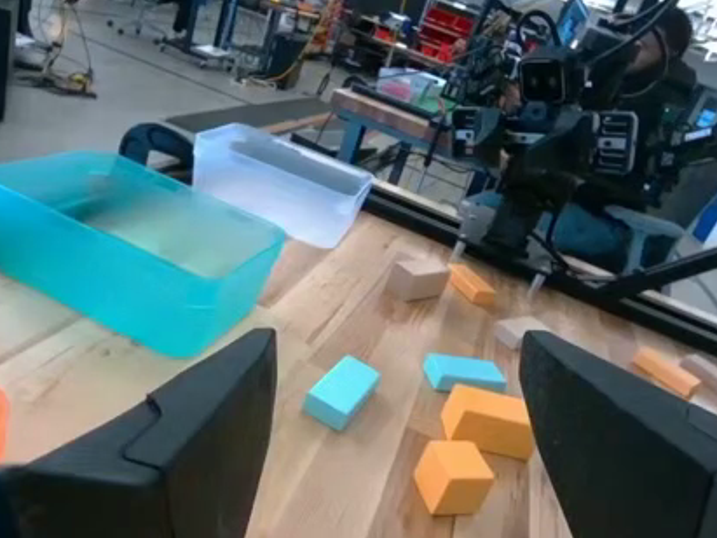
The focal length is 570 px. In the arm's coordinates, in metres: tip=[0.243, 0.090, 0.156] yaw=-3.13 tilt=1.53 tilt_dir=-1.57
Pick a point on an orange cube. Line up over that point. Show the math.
Orange cube: at (452, 475)
Spot straight below the gripper: below the picture
Error right in the picture ≈ 0.089 m
Error up in the picture ≈ 0.146 m
Picture right, in the arm's axes = (cos(yaw), sin(yaw)) = (cos(-3.13), sin(-3.13)) = (-1.000, -0.012)
Picture up, in the arm's axes = (-sin(yaw), cos(yaw)) = (0.012, -1.000)
Move = error right × picture right + error up × picture up = 0.089 × (-1.000, -0.012) + 0.146 × (0.012, -1.000) = (-0.087, -0.147) m
New position = tip + move = (0.243, 0.090) + (-0.087, -0.147) = (0.156, -0.057) m
Length of the move = √((-0.087)² + (-0.147)²) = 0.171 m
Already lined up (within 0.02 m)? 0.171 ≥ 0.02, so no
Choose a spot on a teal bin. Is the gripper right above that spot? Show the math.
Teal bin: at (72, 245)
Spot straight below the gripper: below the picture
Error right in the picture ≈ -0.161 m
Error up in the picture ≈ 0.234 m
Picture right, in the arm's axes = (cos(yaw), sin(yaw)) = (cos(-3.13), sin(-3.13)) = (-1.000, -0.012)
Picture up, in the arm's axes = (-sin(yaw), cos(yaw)) = (0.012, -1.000)
Move = error right × picture right + error up × picture up = -0.161 × (-1.000, -0.012) + 0.234 × (0.012, -1.000) = (0.164, -0.232) m
New position = tip + move = (0.243, 0.090) + (0.164, -0.232) = (0.407, -0.142) m
Length of the move = √(0.164² + (-0.232)²) = 0.284 m
Lined up (within 0.02 m)? 0.284 ≥ 0.02, so no
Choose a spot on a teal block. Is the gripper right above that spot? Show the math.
Teal block: at (337, 397)
Spot straight below the gripper: below the picture
Error right in the picture ≈ 0.024 m
Error up in the picture ≈ 0.207 m
Picture right, in the arm's axes = (cos(yaw), sin(yaw)) = (cos(-3.13), sin(-3.13)) = (-1.000, -0.012)
Picture up, in the arm's axes = (-sin(yaw), cos(yaw)) = (0.012, -1.000)
Move = error right × picture right + error up × picture up = 0.024 × (-1.000, -0.012) + 0.207 × (0.012, -1.000) = (-0.022, -0.207) m
New position = tip + move = (0.243, 0.090) + (-0.022, -0.207) = (0.221, -0.117) m
Length of the move = √((-0.022)² + (-0.207)²) = 0.208 m
Lined up (within 0.02 m)? 0.208 ≥ 0.02, so no
